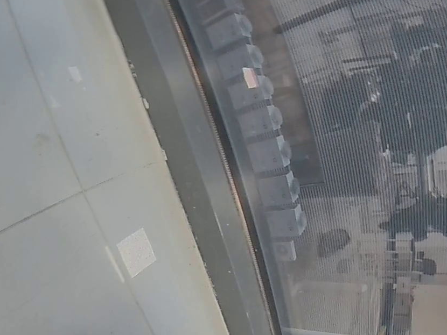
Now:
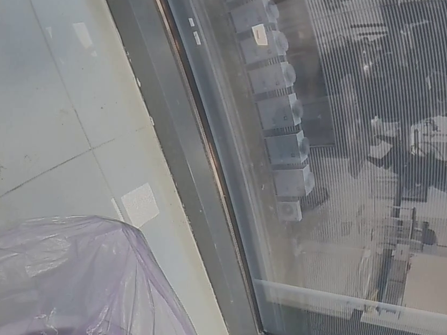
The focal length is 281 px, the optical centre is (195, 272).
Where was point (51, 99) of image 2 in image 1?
[26, 117]
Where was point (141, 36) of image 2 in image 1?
[151, 43]
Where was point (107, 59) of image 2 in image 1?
[106, 71]
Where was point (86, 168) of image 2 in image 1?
[75, 218]
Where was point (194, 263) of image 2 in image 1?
[218, 334]
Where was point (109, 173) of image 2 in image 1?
[109, 226]
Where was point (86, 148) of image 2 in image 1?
[76, 189]
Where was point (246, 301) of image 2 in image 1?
out of view
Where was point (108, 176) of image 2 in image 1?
[107, 230]
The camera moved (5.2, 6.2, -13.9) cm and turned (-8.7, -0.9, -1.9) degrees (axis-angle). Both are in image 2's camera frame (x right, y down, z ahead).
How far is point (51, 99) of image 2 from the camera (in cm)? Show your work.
Same point in image 1: (26, 117)
Lens distortion: too large to triangulate
Depth by eye ≈ 35.6 cm
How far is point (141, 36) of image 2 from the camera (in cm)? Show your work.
Same point in image 1: (151, 43)
Lens distortion: too large to triangulate
Depth by eye ≈ 40.7 cm
